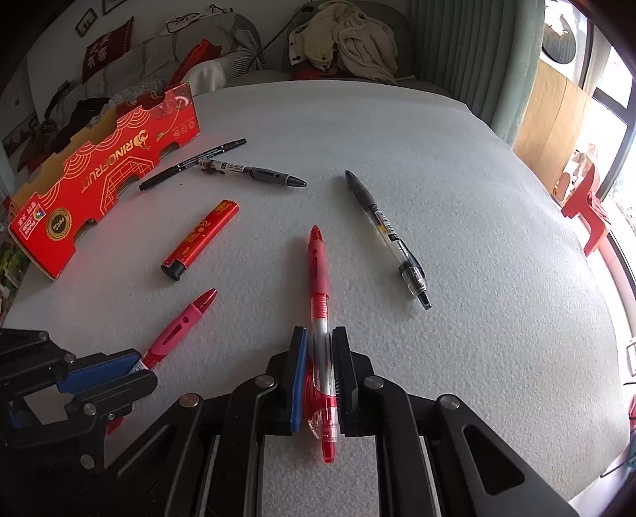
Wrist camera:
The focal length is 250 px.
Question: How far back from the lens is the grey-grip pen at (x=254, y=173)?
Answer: 20.6cm.

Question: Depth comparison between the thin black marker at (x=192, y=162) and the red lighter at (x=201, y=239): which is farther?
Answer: The thin black marker.

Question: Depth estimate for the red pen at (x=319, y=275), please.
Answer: 14.3cm.

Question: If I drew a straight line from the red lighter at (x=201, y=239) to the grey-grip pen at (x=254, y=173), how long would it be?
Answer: 8.5cm.

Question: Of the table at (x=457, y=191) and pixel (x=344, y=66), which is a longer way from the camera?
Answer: Pixel (x=344, y=66).

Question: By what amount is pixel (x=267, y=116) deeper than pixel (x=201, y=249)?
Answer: 15.9cm.

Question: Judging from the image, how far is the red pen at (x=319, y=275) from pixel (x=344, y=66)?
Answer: 122.6cm.

